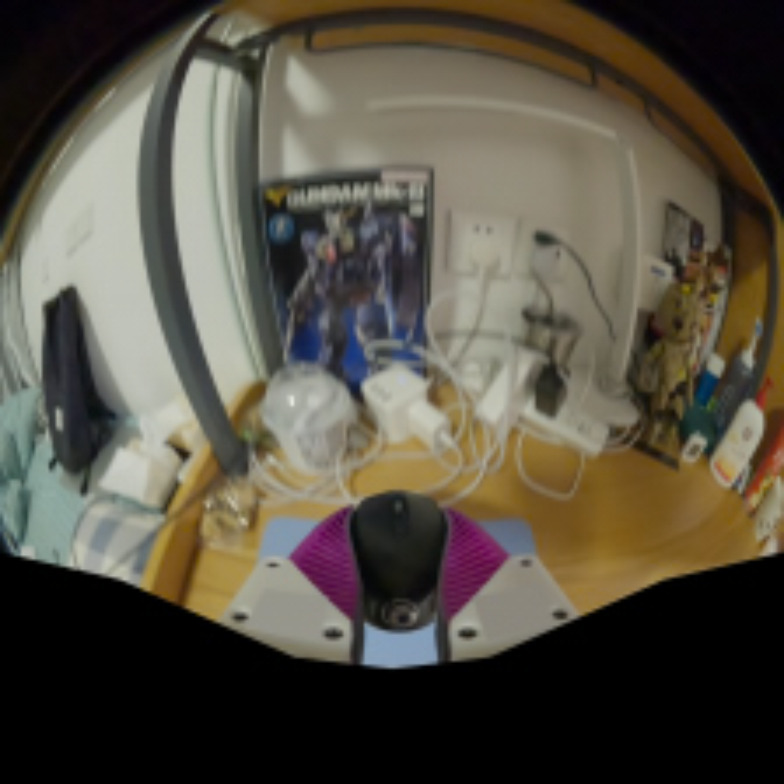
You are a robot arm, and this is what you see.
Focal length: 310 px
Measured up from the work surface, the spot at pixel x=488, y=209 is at 25.5 centimetres.
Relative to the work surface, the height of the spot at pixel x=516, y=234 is 22.5 centimetres.
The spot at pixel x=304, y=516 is 0.0 centimetres above the work surface.
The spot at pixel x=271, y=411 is 8.5 centimetres above the work surface.
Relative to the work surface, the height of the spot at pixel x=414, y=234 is 22.7 centimetres.
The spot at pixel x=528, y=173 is 31.9 centimetres above the work surface.
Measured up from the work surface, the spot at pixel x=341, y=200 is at 26.9 centimetres.
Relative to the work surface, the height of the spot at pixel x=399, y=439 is 0.0 centimetres.
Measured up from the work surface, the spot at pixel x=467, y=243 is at 20.6 centimetres.
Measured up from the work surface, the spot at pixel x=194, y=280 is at 18.6 centimetres.
